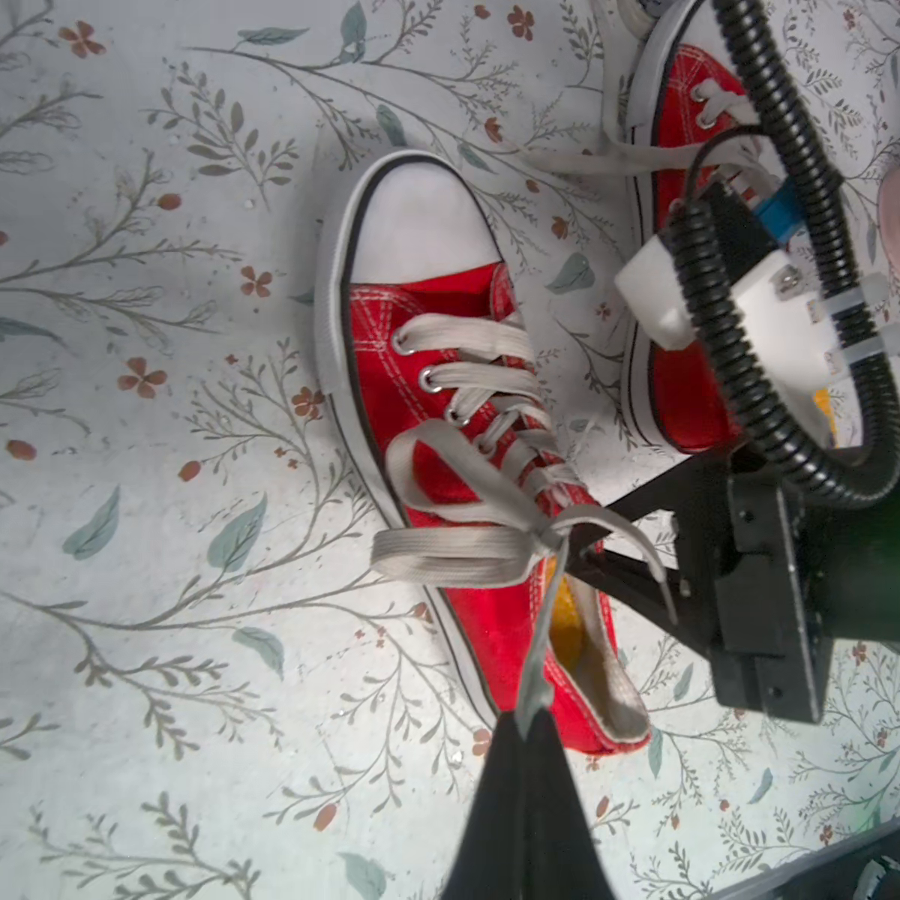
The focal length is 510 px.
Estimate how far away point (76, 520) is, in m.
0.179
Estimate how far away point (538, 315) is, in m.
0.271
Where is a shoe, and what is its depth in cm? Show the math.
Pixel: (424, 351)
Endpoints: (337, 199), (601, 753)
Size in pixels = sqrt((601 - 337)^2 + (753 - 199)^2) = 614 px
Physical size ≈ 22.6 cm
Depth = focal length * physical size / size in pixels = 510 * 22.6 / 614 = 18.8 cm
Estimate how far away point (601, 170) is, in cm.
27.7
